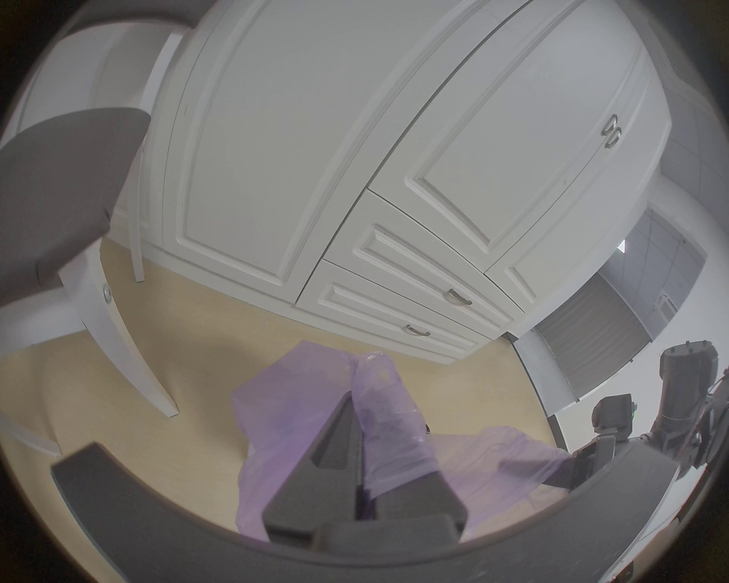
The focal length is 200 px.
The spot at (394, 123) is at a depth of 263 mm.
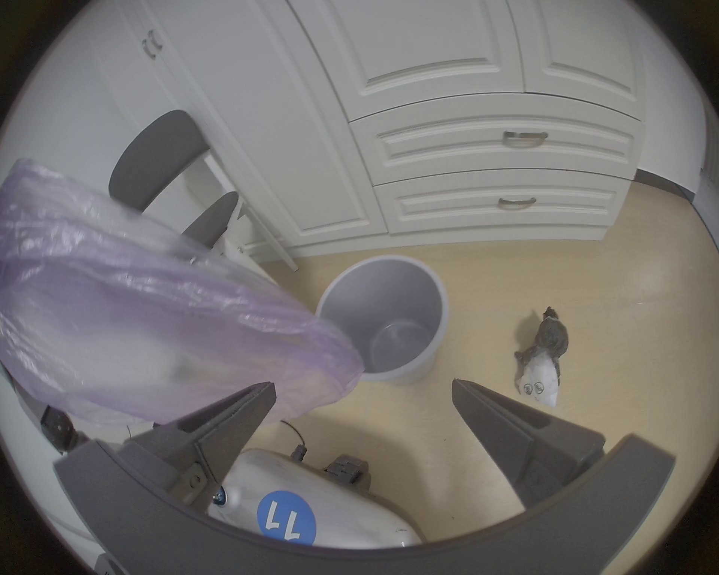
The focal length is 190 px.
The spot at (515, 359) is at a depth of 370 mm.
